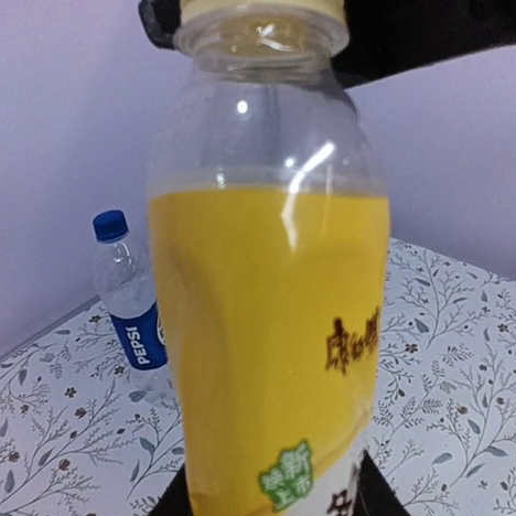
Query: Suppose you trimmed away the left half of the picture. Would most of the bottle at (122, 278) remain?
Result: No
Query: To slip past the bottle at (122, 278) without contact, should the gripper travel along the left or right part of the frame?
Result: Right
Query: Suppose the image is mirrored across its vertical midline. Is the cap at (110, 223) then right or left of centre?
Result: Right
